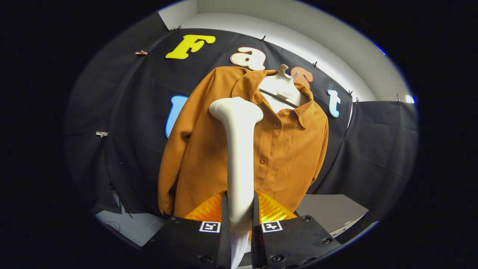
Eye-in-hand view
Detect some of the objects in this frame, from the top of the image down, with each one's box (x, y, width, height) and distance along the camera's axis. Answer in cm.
1. yellow letter: [230, 47, 36, 24]; 64.8 cm
2. white clothes hanger: [258, 64, 51, 50]; 30.0 cm
3. brown button shirt: [158, 67, 170, 150]; 29.9 cm
4. yellow letter: [291, 67, 22, 22]; 71.5 cm
5. blue letter: [328, 90, 13, 27]; 77.3 cm
6. blue letter: [166, 95, 22, 43]; 57.9 cm

